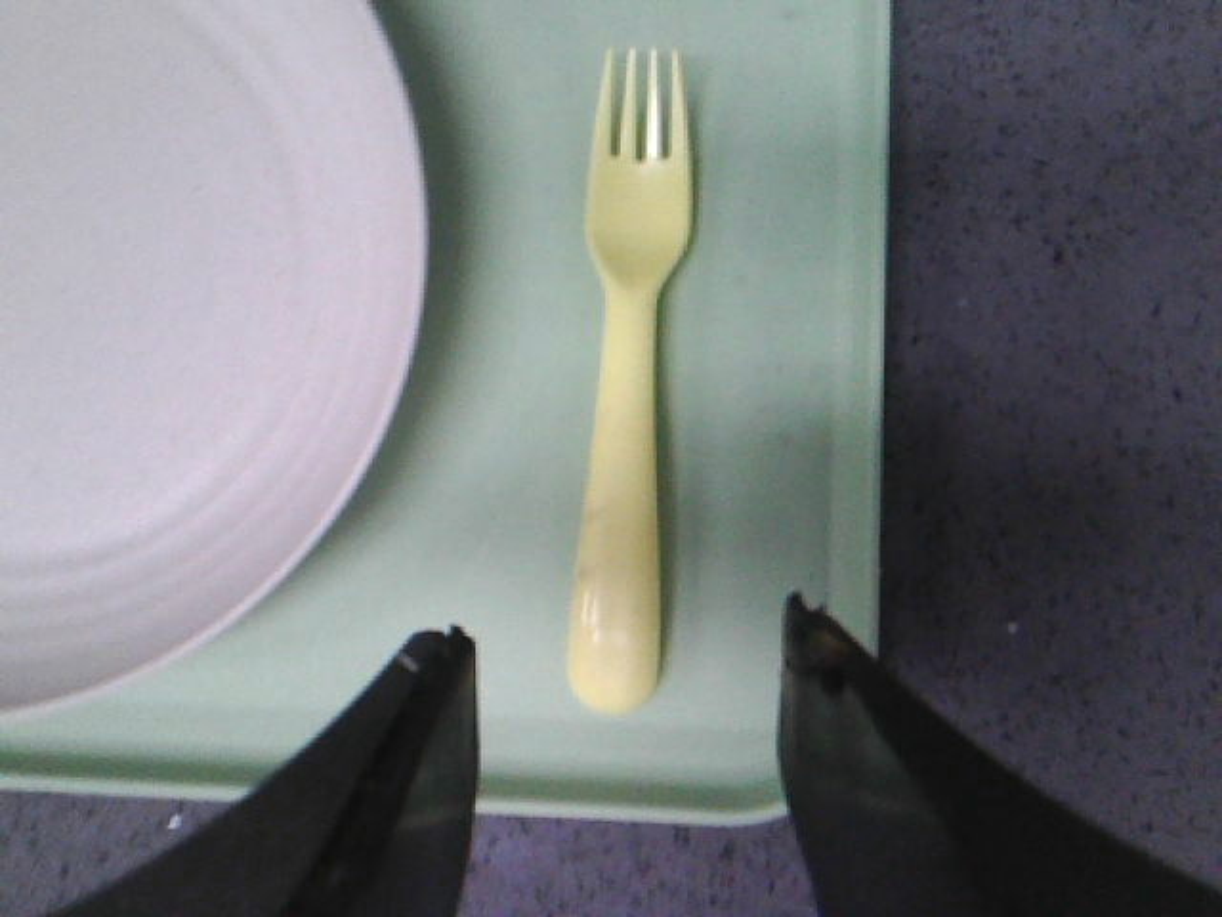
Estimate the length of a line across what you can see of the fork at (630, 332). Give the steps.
Actual size ≈ 16.3 cm
Endpoints: (603, 710), (650, 53)
Size in pixels = √((650 − 603)² + (710 − 53)²) = 659 px
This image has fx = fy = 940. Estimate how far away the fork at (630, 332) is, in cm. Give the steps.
Depth = focal length × actual size / size in pixels = 940 × 16.3 / 659 = 23.3 cm
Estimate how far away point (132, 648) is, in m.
0.214
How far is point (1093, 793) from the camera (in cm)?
23.0
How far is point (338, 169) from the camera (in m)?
0.234
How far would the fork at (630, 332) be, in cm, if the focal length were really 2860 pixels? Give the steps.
Depth = focal length × actual size / size in pixels = 2860 × 16.3 / 659 = 70.7 cm
